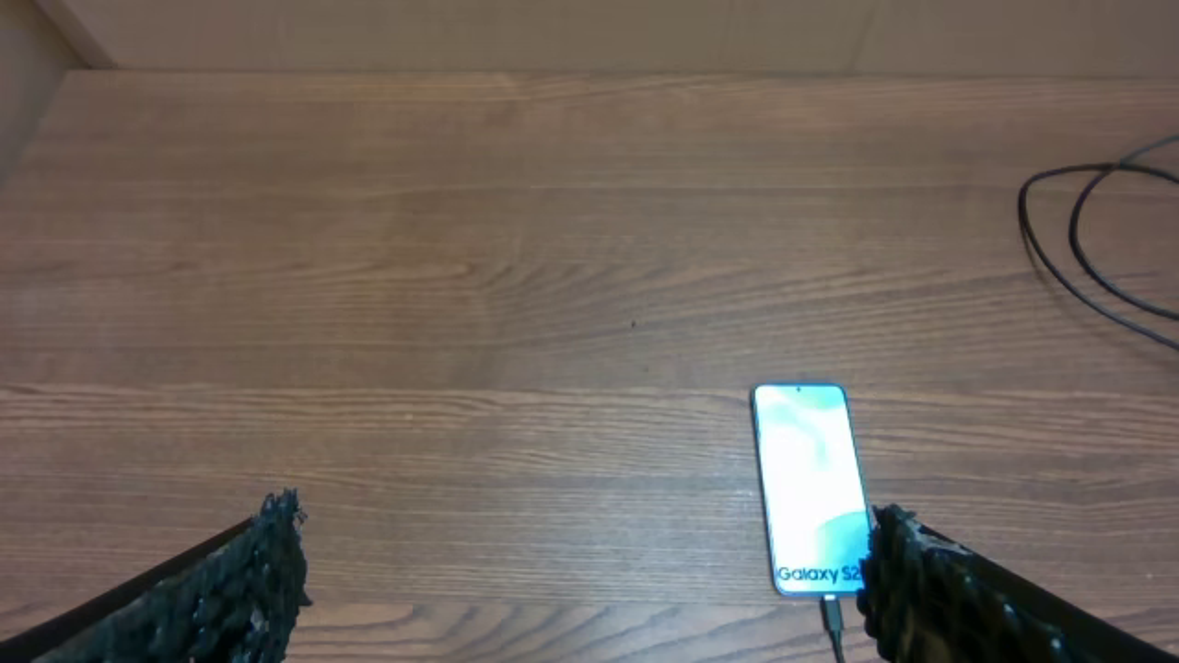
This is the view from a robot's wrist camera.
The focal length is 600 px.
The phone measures 7.7 centimetres across.
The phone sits 45.2 centimetres from the camera.
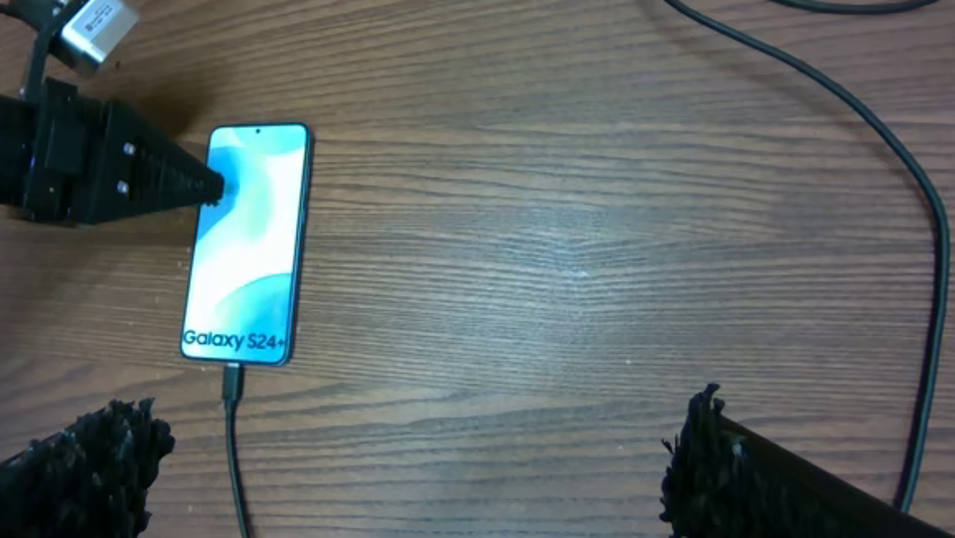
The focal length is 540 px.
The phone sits 34.0 centimetres from the camera.
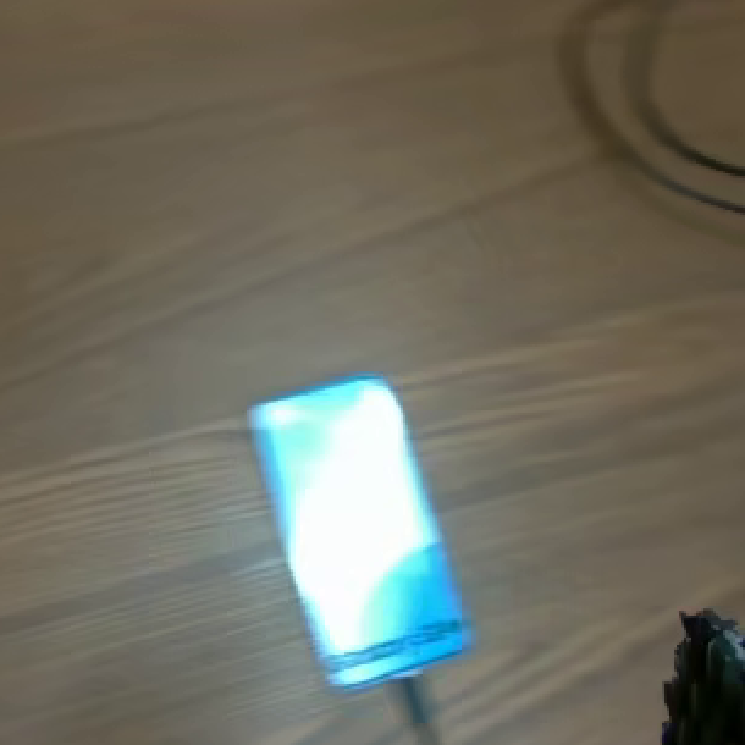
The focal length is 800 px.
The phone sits 44.2 centimetres from the camera.
